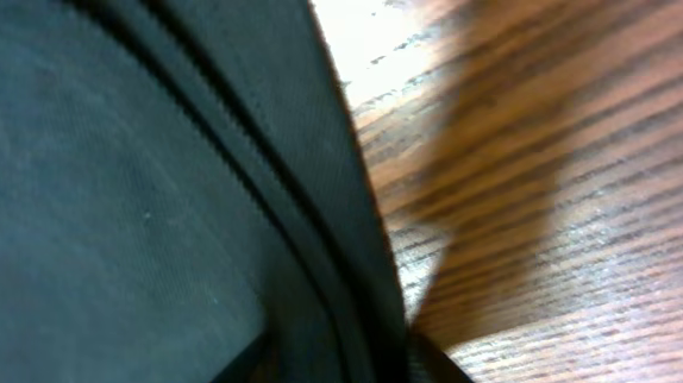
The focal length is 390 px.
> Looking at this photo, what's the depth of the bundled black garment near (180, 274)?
9 centimetres.
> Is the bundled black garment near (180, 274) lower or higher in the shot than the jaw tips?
Higher.
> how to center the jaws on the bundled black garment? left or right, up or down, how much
Left: 4 centimetres / up: 2 centimetres.
